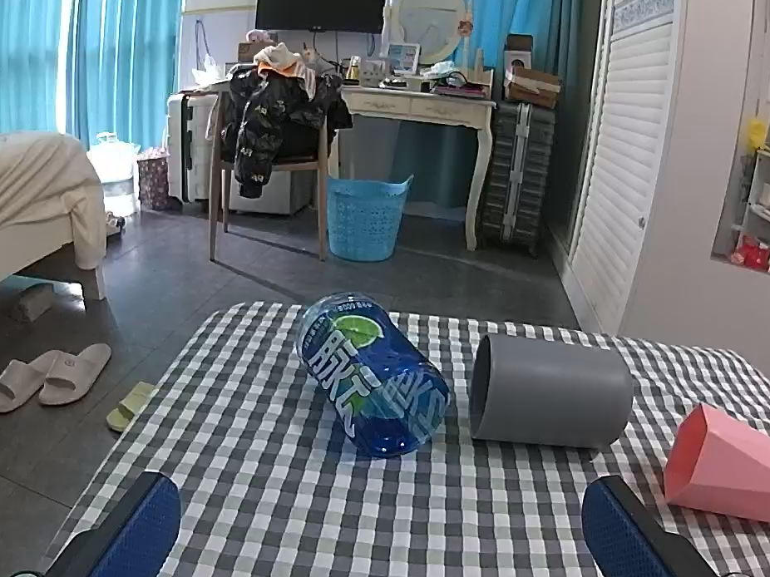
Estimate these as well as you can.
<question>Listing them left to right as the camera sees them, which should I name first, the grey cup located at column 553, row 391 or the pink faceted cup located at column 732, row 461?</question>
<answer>the grey cup</answer>
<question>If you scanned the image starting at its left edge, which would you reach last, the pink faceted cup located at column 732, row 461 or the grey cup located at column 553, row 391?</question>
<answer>the pink faceted cup</answer>
